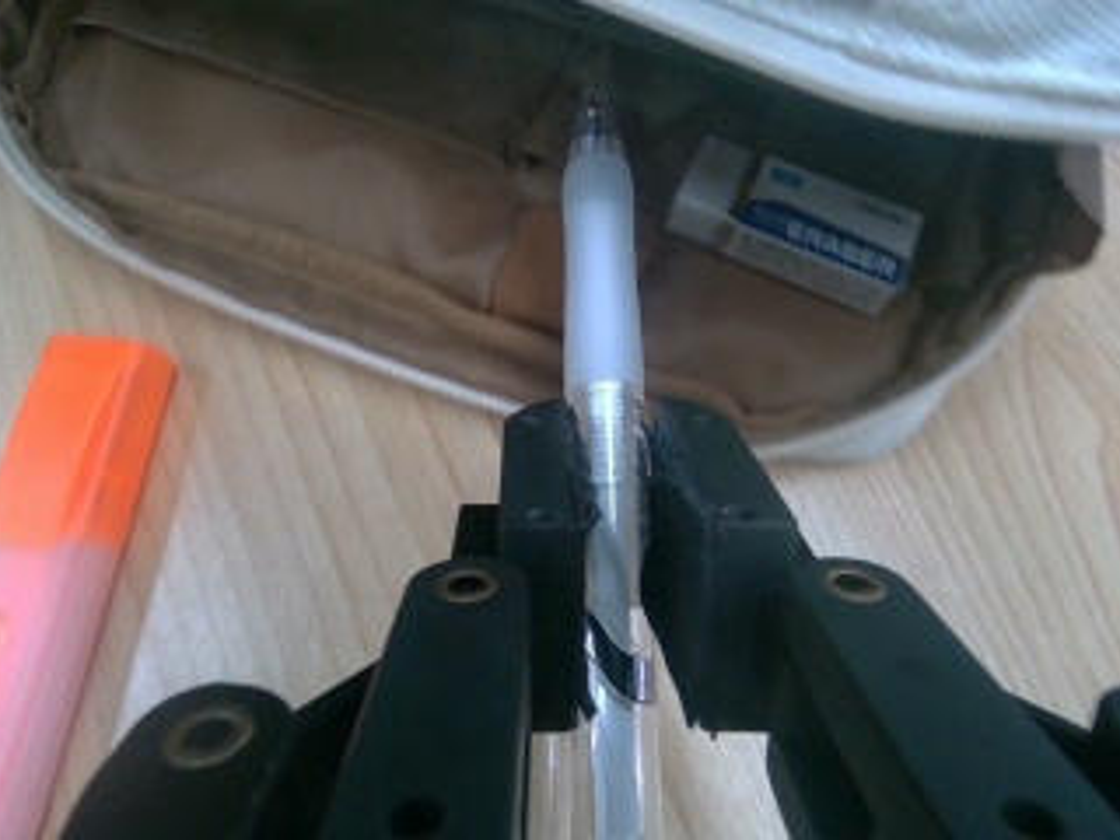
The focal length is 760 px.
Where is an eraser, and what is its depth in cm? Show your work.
Location: (803, 225)
Endpoints: (684, 180), (908, 270)
Span in pixels = √((908 − 684)² + (270 − 180)²) = 241 px
Actual span ≈ 4.2 cm
Depth = focal length × actual span ÷ span in pixels = 760 × 4.2 ÷ 241 = 13.2 cm
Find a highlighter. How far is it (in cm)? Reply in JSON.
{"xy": [33, 579], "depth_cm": 13.1}
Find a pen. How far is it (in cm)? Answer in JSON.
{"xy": [600, 260], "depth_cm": 9.8}
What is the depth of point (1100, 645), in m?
0.128
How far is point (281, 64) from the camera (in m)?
0.162
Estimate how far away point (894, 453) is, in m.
0.140
